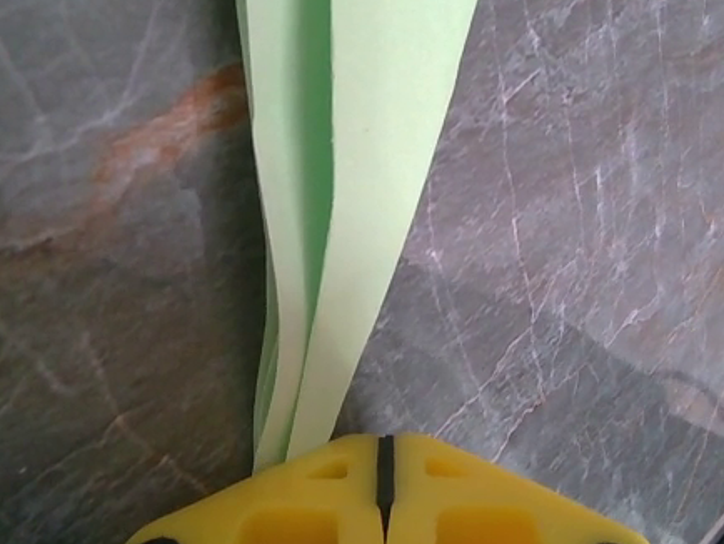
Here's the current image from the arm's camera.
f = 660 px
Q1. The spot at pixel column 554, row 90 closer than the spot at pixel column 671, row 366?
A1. Yes.

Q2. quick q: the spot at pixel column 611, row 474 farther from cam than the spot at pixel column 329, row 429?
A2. Yes.

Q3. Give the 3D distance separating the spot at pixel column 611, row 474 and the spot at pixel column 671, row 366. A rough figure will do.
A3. 0.04m.

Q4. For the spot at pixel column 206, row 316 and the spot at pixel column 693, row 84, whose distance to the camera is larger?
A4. The spot at pixel column 693, row 84.

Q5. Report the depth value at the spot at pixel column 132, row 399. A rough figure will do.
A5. 0.07m.

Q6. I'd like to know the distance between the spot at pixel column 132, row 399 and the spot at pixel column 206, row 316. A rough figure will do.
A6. 0.01m.

